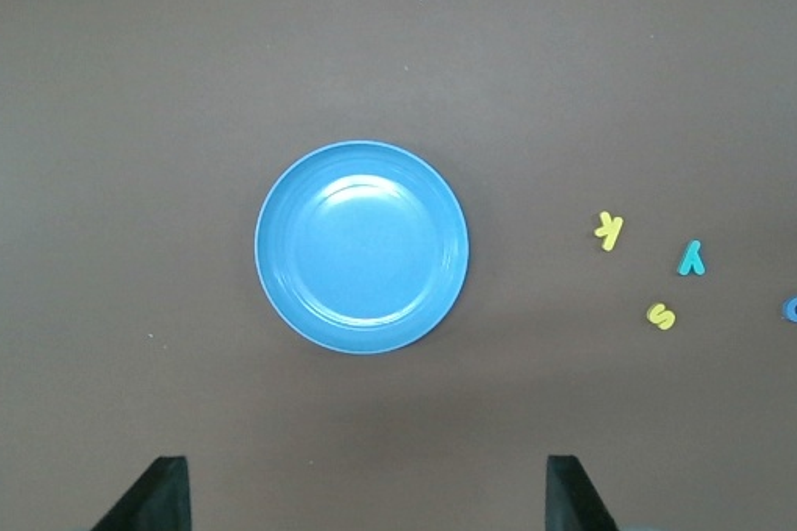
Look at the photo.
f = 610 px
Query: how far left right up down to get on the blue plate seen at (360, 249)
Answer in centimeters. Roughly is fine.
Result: Left by 4 centimeters, up by 2 centimeters
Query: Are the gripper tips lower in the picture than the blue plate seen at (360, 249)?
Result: Yes
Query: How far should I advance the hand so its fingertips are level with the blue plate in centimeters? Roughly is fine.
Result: 41 centimeters
